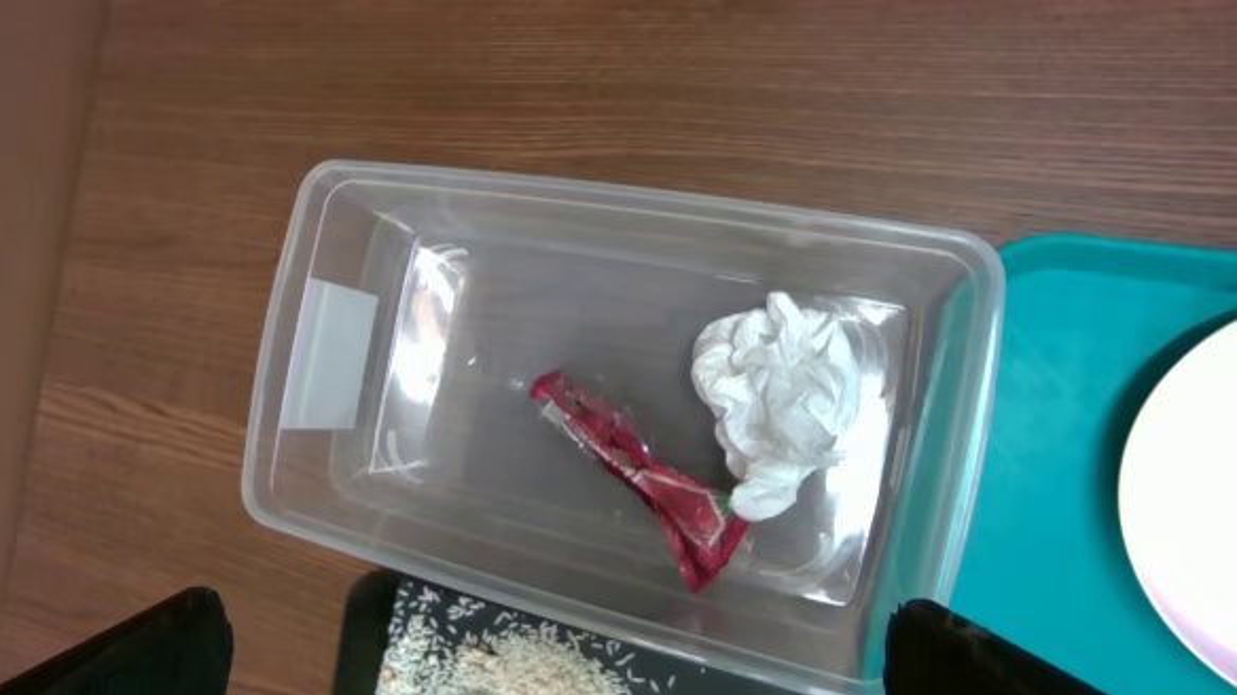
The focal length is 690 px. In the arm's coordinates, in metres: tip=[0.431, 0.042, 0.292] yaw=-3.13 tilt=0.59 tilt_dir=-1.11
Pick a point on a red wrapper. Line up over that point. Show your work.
Red wrapper: pixel (702, 528)
Spot straight below the gripper: (702, 486)
Offset right in the image ~ 0.000 m
Offset up in the image ~ -0.021 m
Image right, in the arm's axes = (cos(yaw), sin(yaw)) = (cos(-3.13), sin(-3.13)) = (-1.000, -0.012)
Image up, in the arm's axes = (-sin(yaw), cos(yaw)) = (0.012, -1.000)
Move = offset right * image right + offset up * image up = 0.000 * (-1.000, -0.012) + (-0.021) * (0.012, -1.000) = (0.000, 0.021) m
New position = tip + move = (0.431, 0.042) + (0.000, 0.021) = (0.431, 0.063) m
Distance to move = sqrt(0.000**2 + 0.021**2) = 0.021 m
Lined up to begin with (within 0.02 m)? 0.021 >= 0.02, so no
